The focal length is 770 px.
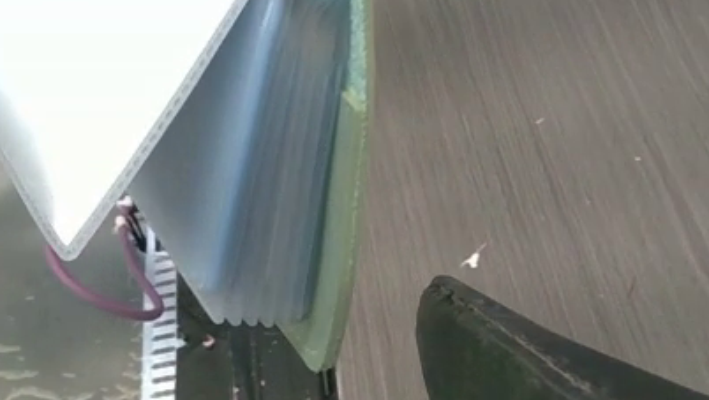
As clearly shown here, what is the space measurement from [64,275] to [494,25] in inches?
15.70

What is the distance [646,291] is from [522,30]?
235 millimetres

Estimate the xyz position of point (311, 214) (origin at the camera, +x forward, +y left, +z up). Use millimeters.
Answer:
(146, 9, -3)

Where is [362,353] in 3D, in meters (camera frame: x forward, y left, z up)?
(0.507, -0.003, -0.100)

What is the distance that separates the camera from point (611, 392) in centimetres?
9.4

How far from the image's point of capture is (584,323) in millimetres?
491

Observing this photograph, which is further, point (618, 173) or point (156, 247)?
point (156, 247)

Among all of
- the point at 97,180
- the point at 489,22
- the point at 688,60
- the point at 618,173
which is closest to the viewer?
the point at 97,180

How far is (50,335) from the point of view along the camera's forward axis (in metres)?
0.559

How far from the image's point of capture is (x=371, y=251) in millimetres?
549

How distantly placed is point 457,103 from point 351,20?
1.600ft

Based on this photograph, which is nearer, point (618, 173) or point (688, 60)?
point (618, 173)

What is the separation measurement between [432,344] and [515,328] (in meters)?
0.030

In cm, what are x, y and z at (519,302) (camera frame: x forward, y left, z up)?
(50.6, -10.0, -6.4)

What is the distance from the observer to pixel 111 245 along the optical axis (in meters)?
0.596

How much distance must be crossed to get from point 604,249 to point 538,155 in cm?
8.3

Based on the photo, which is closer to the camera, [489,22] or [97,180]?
[97,180]

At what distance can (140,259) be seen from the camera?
0.581m

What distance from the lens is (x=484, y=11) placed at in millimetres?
651

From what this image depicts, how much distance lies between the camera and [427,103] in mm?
610

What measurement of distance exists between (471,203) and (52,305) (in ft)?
1.077

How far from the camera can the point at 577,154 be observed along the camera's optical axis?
559 millimetres

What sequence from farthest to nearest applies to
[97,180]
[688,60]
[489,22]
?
[489,22] > [688,60] > [97,180]
